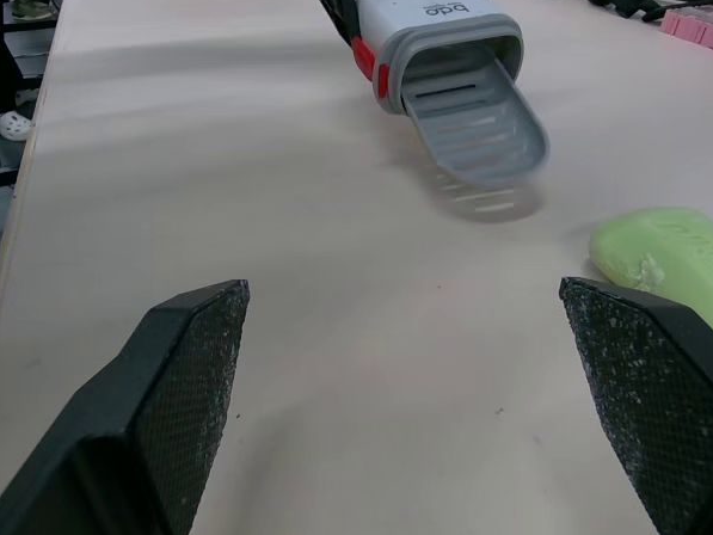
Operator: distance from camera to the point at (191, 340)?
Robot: ~2.9 in.
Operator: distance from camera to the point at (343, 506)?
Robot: ~4.1 in.
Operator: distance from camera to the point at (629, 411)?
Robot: ~3.0 in.
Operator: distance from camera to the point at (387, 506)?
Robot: ~4.1 in.
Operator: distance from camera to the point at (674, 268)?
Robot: ~5.6 in.
